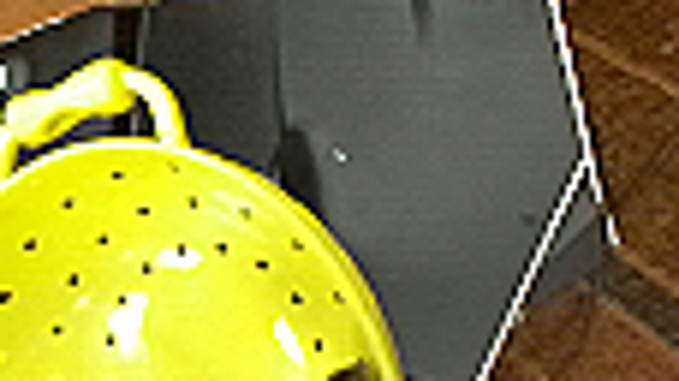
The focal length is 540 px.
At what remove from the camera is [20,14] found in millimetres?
936

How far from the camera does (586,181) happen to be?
1.294 ft

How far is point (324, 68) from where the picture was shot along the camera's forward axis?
45.8cm

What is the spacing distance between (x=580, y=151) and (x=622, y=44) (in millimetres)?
344

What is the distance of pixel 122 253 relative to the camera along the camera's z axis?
0.14 m

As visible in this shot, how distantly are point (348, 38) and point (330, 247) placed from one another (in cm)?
35.5

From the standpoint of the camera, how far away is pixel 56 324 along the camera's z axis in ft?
0.45

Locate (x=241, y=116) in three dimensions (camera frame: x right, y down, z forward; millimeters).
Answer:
(-94, -72, 507)

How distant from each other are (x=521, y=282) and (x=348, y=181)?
14.6cm

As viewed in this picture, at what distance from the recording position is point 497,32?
0.41m

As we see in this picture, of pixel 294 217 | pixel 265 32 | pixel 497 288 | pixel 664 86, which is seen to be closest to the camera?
pixel 294 217

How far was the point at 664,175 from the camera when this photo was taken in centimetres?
63.2

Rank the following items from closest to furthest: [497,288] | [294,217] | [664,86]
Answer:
[294,217] → [497,288] → [664,86]

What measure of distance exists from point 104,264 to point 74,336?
2.0cm

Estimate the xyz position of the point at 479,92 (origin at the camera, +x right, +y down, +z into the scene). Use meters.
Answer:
(0.105, -0.075, 0.414)

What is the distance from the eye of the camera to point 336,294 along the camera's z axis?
0.13 meters

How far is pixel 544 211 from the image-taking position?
0.40 metres

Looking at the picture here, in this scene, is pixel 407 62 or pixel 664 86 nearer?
pixel 407 62

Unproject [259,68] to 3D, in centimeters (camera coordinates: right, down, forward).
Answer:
(-7.7, -11.8, 50.6)

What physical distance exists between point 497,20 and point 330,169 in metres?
0.17

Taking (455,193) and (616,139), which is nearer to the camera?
(455,193)

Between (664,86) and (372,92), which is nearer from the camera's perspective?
(372,92)

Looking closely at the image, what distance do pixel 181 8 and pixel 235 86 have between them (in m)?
0.13
